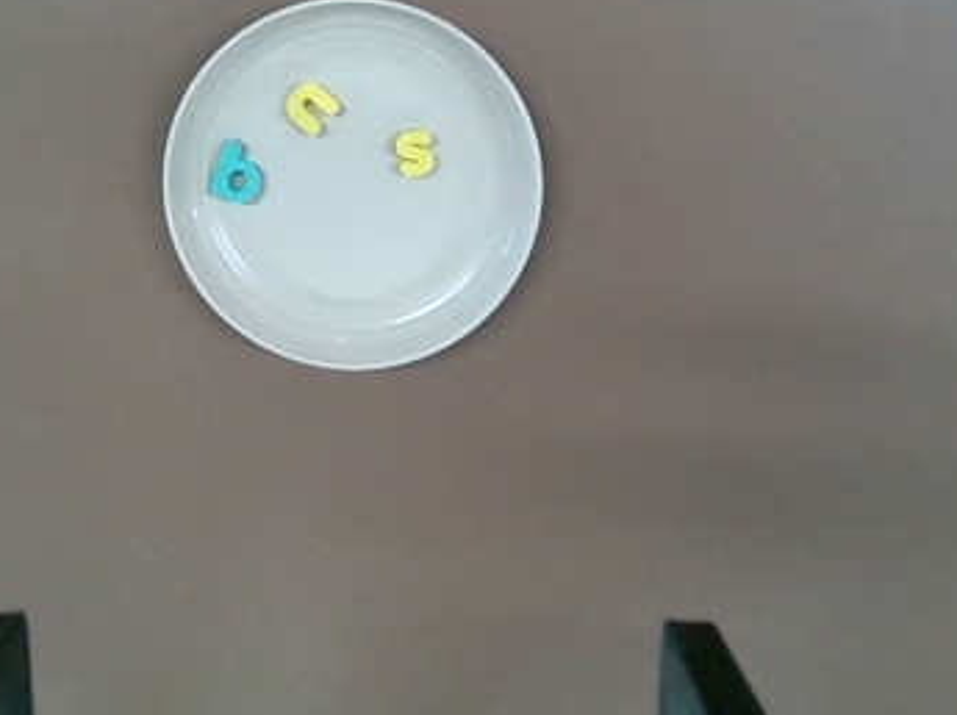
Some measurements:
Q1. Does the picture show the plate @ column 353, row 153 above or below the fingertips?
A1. above

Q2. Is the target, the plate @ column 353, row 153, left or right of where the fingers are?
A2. left

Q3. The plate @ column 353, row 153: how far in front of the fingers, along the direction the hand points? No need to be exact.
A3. 0.43 m

